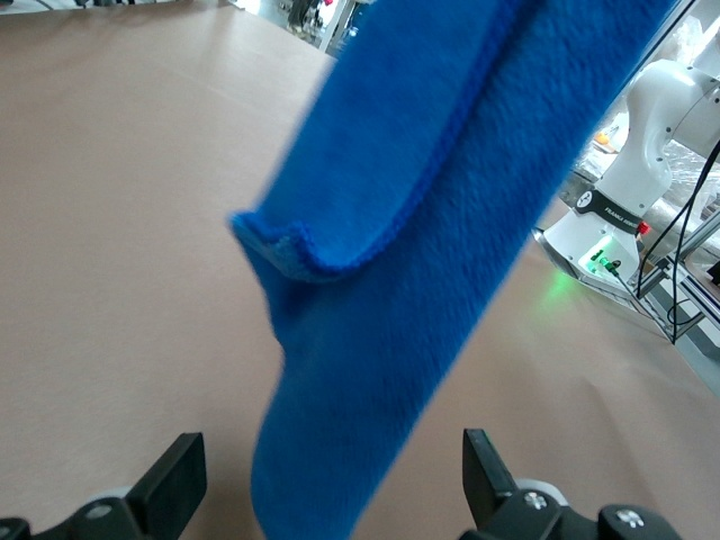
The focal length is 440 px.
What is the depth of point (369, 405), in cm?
14.9
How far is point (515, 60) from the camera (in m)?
0.117
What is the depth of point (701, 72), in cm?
71.7
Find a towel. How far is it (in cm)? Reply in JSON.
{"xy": [453, 115], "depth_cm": 12.2}
